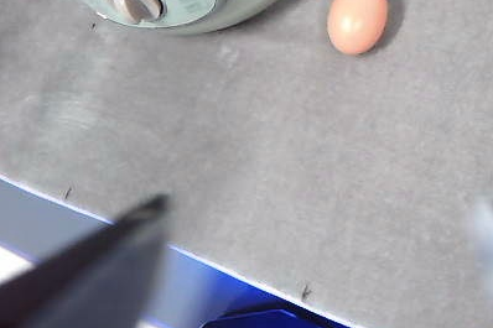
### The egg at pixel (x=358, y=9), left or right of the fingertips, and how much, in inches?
right 0.9 in

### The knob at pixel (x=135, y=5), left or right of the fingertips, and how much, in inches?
left 5.1 in

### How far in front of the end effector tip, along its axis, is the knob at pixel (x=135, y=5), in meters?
around 0.267 m

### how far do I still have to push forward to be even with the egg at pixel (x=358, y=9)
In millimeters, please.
around 276 mm

